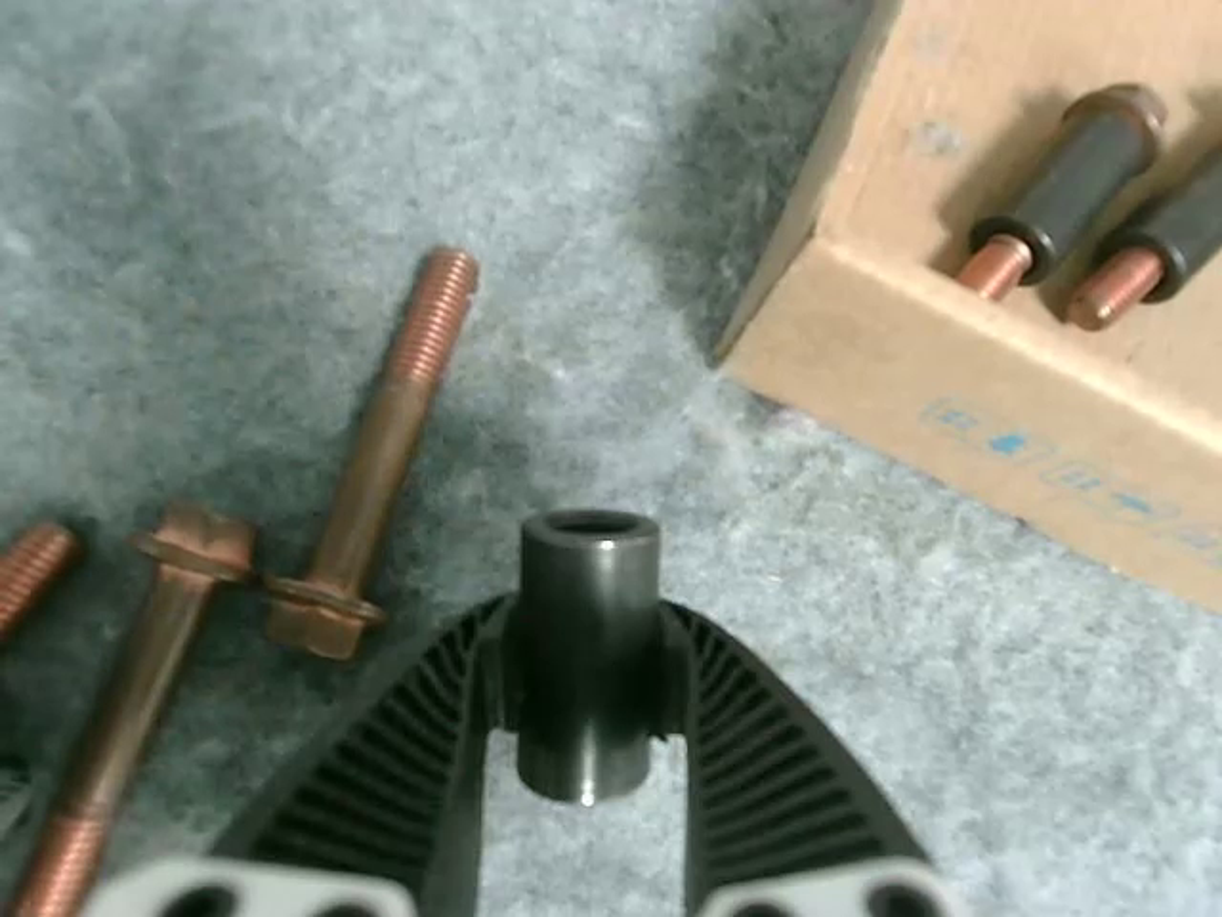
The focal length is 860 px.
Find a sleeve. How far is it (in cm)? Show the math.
Position in the image: (589, 575)
Edges: (590, 511), (590, 803)
Apparent span = 803 - 511 = 292 px
Actual span ≈ 3.9 cm
Depth = focal length × actual span / apparent span = 860 × 3.9 / 292 = 11.5 cm
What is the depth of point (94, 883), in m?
0.127
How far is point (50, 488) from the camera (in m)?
0.140
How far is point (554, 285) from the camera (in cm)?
16.0
